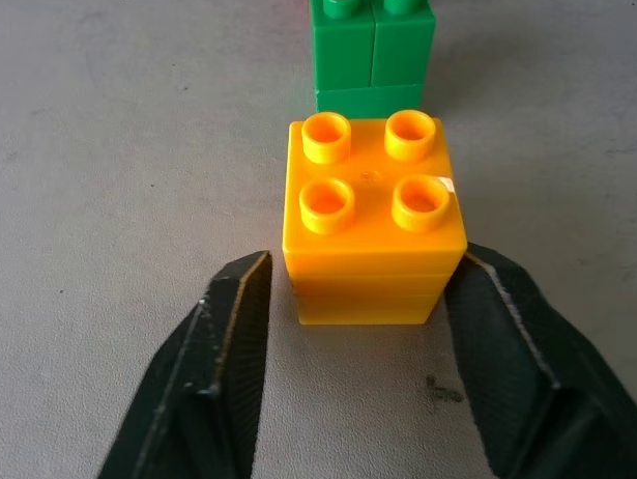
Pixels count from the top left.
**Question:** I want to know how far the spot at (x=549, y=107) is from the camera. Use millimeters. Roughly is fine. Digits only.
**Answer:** 134

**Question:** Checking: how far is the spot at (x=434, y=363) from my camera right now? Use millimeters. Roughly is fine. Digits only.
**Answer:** 96

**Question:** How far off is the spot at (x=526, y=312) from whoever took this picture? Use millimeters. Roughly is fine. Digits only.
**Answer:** 67

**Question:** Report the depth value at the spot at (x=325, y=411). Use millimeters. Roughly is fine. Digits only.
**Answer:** 92

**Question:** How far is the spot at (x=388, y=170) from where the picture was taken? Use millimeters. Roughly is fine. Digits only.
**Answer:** 86

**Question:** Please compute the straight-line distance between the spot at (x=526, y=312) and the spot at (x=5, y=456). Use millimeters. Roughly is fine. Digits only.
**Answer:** 112

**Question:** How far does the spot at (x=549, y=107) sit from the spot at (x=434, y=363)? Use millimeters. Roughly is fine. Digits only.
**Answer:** 96

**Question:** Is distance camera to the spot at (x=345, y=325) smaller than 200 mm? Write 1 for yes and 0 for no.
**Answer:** 1

